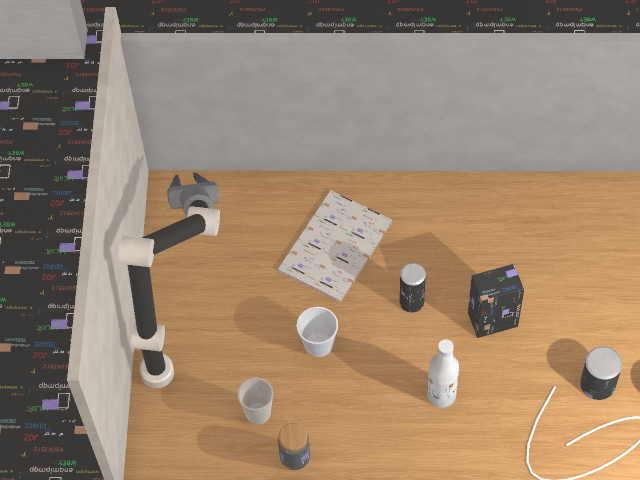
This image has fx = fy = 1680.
Q1. What's the z-distance of the box at (495, 300) from the camera?
A1. 3.45 m.

Q2. Which is nearer to us in this shot, the cup at (317, 330) or the spot at (72, 250)?
A2. The cup at (317, 330).

Q3. How far is the book at (335, 246) from where the picture was taken?
A3. 3.69 m.

Q4. How far is the spot at (461, 7) from me, looking through this camera?
A4. 4.98 m.

Q5. What's the depth to the spot at (264, 399)?
A5. 3.50 m.

